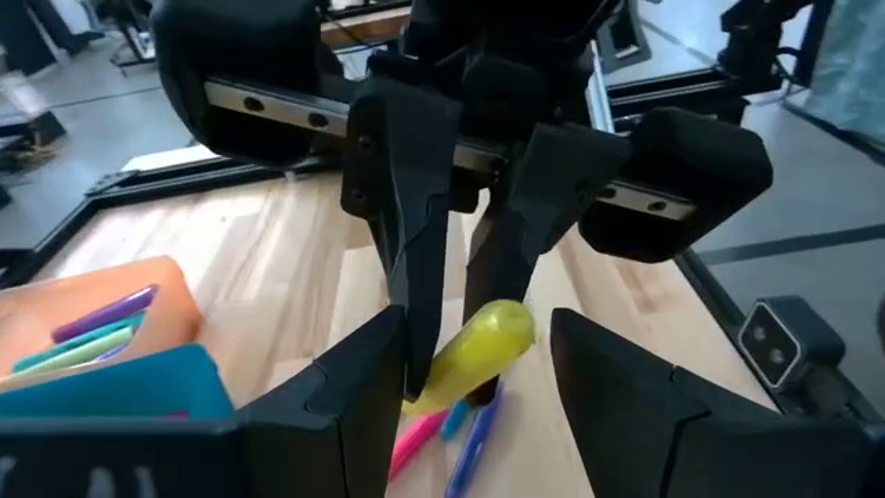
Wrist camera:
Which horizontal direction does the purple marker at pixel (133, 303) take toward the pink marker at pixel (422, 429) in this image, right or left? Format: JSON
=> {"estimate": "right"}
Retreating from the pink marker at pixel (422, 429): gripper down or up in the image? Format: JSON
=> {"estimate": "up"}
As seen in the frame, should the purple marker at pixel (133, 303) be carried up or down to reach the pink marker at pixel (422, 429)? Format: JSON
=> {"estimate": "down"}
